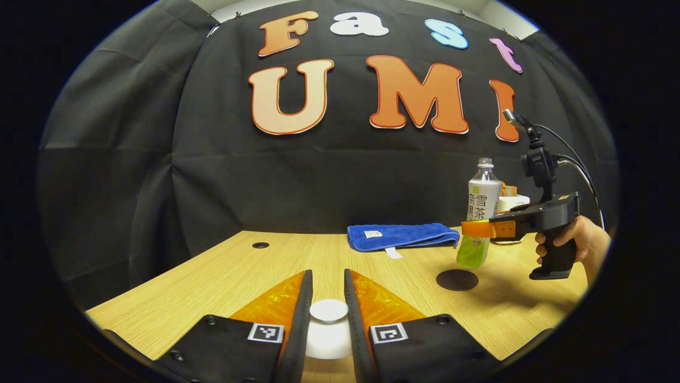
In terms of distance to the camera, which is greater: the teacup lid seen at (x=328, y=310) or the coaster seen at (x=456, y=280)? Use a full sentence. Of the teacup lid seen at (x=328, y=310) and the coaster seen at (x=456, y=280), the one farther from the camera is the coaster.
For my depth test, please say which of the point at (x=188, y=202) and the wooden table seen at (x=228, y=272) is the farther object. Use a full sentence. Given the point at (x=188, y=202) and the wooden table seen at (x=228, y=272), the farther one from the lens is the point at (x=188, y=202).
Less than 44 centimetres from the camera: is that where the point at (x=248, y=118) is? No.
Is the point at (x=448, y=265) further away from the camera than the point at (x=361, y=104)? No.
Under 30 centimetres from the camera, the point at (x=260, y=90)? No.
